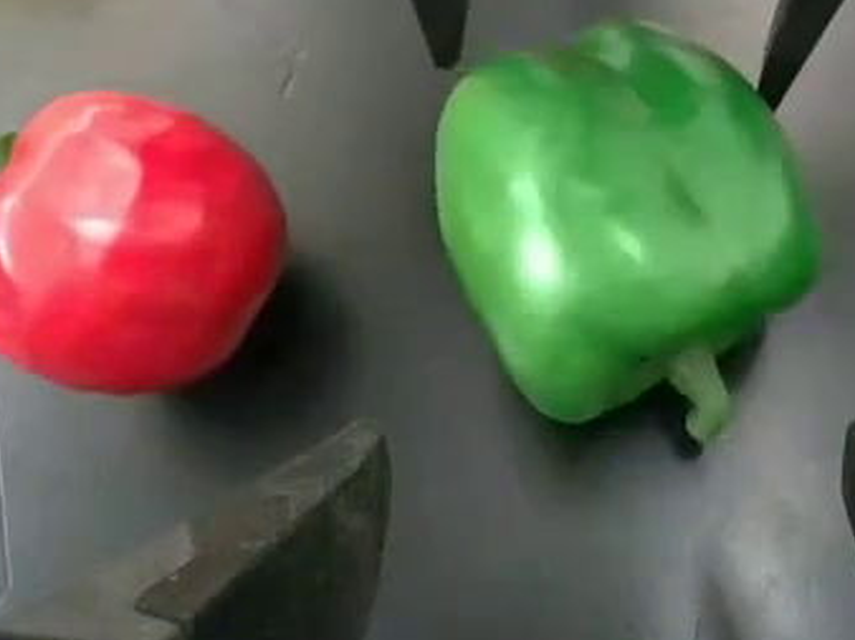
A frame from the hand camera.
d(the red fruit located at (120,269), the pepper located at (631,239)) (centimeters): 10.2
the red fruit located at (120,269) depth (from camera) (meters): 0.164
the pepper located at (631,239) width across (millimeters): 68
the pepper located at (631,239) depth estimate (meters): 0.147
